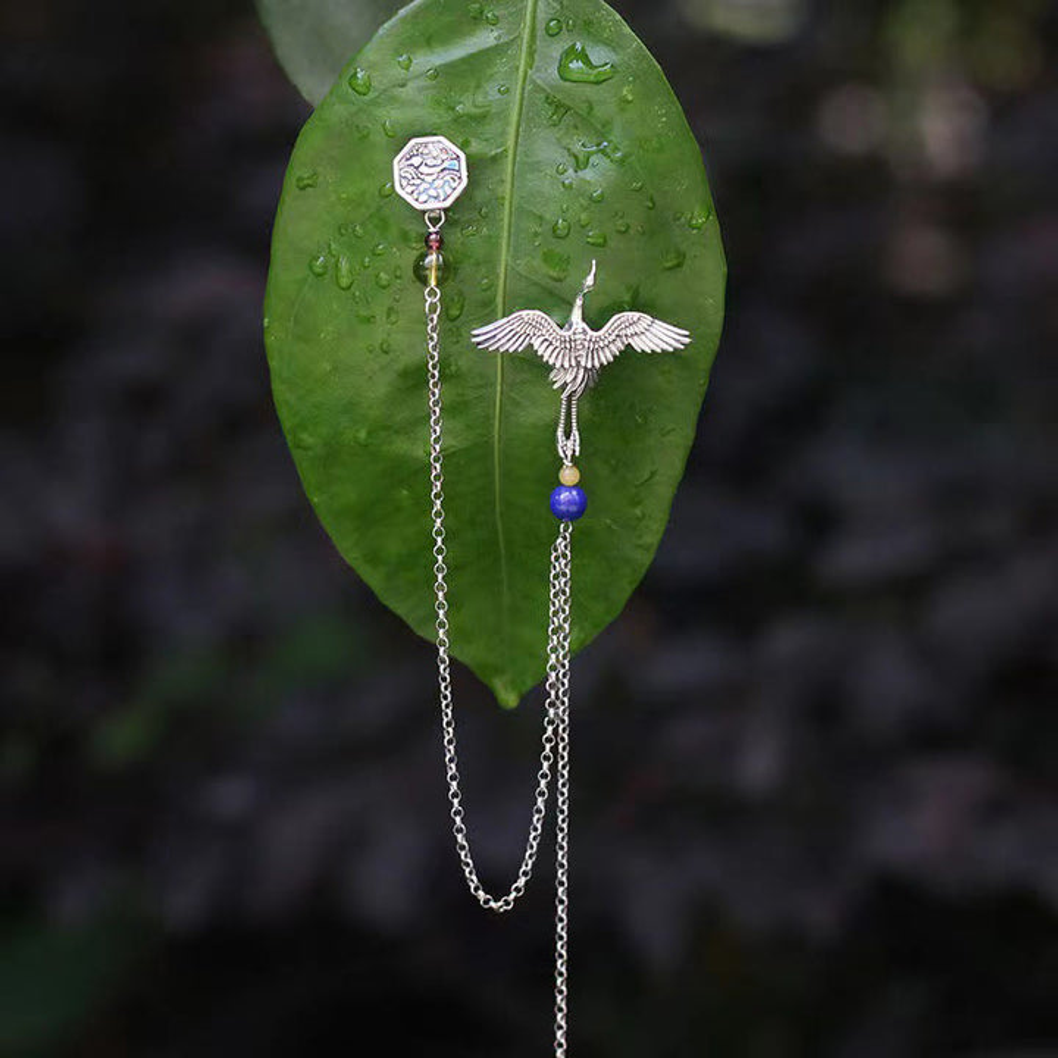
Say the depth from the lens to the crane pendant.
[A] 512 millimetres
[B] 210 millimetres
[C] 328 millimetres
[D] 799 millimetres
[C]
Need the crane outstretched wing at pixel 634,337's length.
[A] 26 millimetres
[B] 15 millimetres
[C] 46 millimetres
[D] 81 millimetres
[B]
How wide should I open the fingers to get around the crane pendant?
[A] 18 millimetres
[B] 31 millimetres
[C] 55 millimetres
[B]
